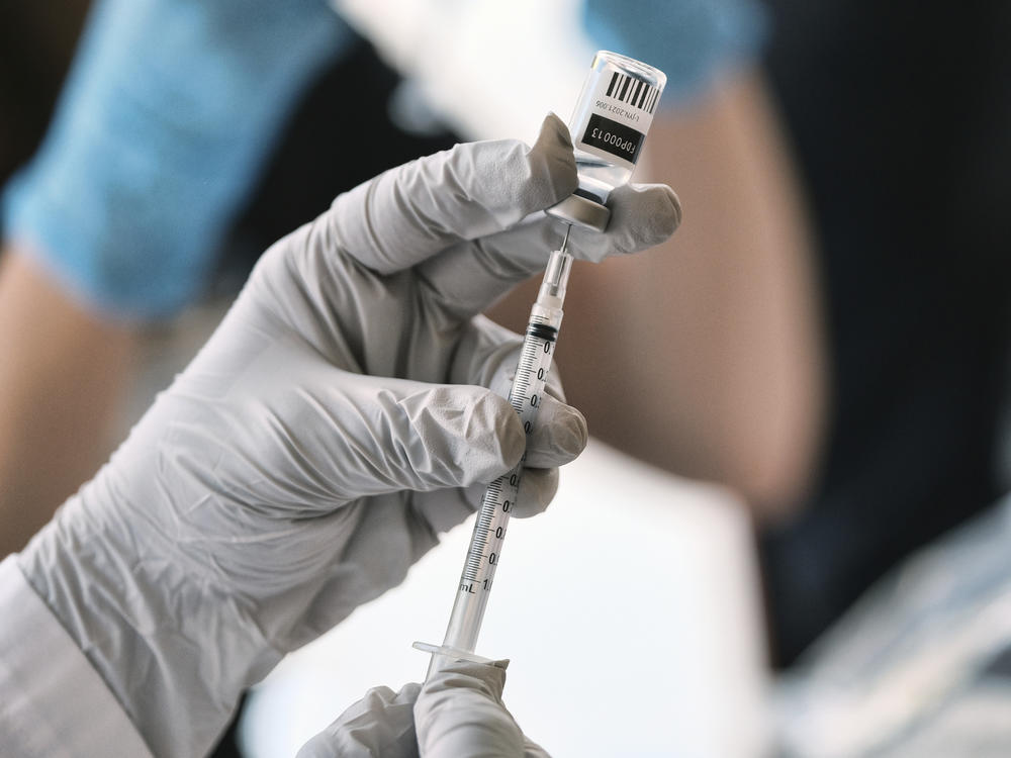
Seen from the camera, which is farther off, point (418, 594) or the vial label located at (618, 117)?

point (418, 594)

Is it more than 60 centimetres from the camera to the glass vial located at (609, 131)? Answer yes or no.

no

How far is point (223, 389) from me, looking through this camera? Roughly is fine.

26 centimetres

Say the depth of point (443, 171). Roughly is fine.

24 centimetres

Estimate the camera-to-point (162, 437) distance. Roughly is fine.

26 centimetres

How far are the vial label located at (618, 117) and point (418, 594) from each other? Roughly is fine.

17 centimetres

